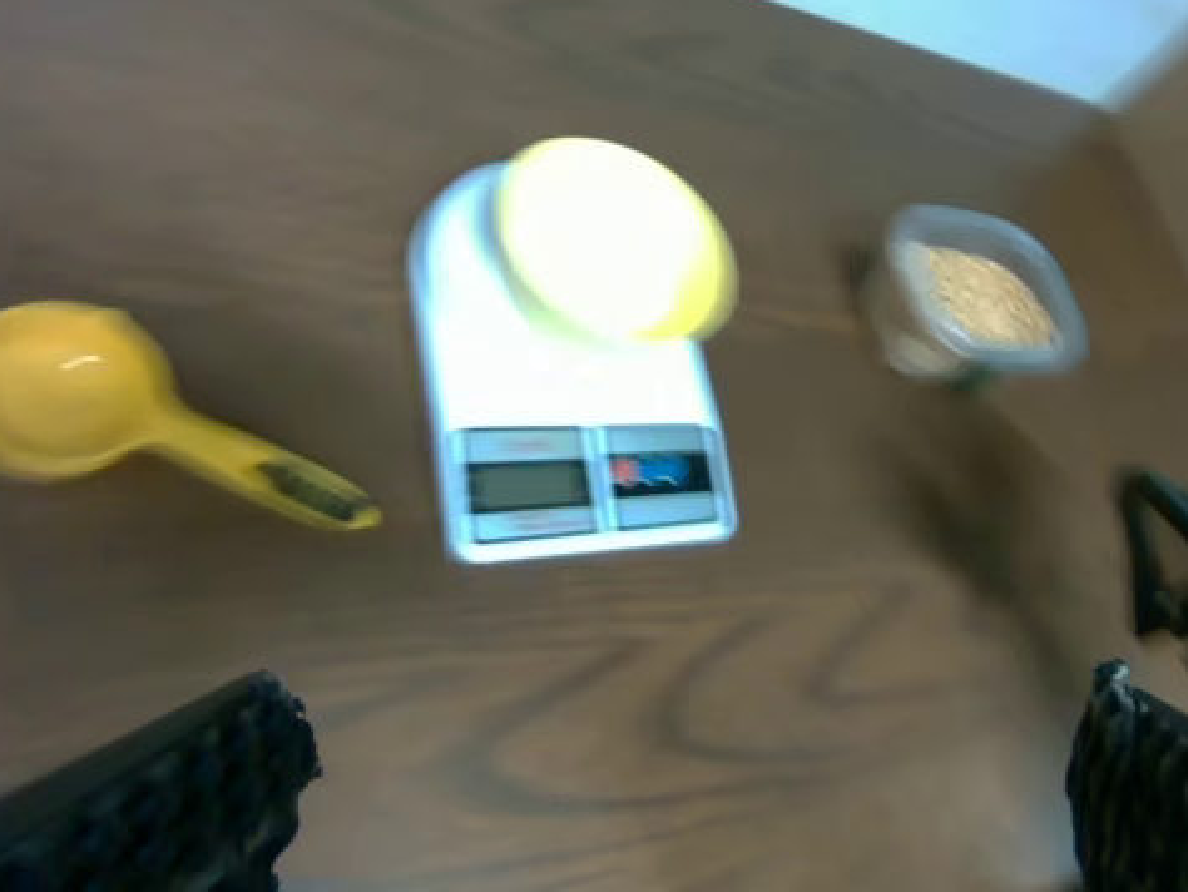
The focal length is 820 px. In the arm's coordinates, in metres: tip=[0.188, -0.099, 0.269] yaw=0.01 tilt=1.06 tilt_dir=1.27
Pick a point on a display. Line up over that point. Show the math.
Display: pixel (542, 482)
Going straight down, the gripper lands at: (337, 852)
Gap right in the image ≈ 0.057 m
Gap up in the image ≈ 0.162 m
Image right, in the arm's axes = (cos(yaw), sin(yaw)) = (cos(0.01), sin(0.01)) = (1.000, 0.010)
Image up, in the arm's axes = (-sin(yaw), cos(yaw)) = (-0.010, 1.000)
Move = gap right × image right + gap up × image up = 0.057 × (1.000, 0.010) + 0.162 × (-0.010, 1.000) = (0.055, 0.163) m
New position = tip + move = (0.188, -0.099) + (0.055, 0.163) = (0.243, 0.064) m
Length of the move = √(0.055² + 0.163²) = 0.172 m
Lined up before the move (within 0.02 m)? 0.172 ≥ 0.02, so no
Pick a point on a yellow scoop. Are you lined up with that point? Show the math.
Yellow scoop: pixel (51, 394)
Going straight down, the gripper lands at: (337, 852)
Gap right in the image ≈ -0.138 m
Gap up in the image ≈ 0.147 m
Image right, in the arm's axes = (cos(yaw), sin(yaw)) = (cos(0.01), sin(0.01)) = (1.000, 0.010)
Image up, in the arm's axes = (-sin(yaw), cos(yaw)) = (-0.010, 1.000)
Move = gap right × image right + gap up × image up = -0.138 × (1.000, 0.010) + 0.147 × (-0.010, 1.000) = (-0.139, 0.146) m
New position = tip + move = (0.188, -0.099) + (-0.139, 0.146) = (0.049, 0.047) m
Length of the move = √((-0.139)² + 0.146²) = 0.202 m
Lined up (within 0.02 m)? 0.202 ≥ 0.02, so no
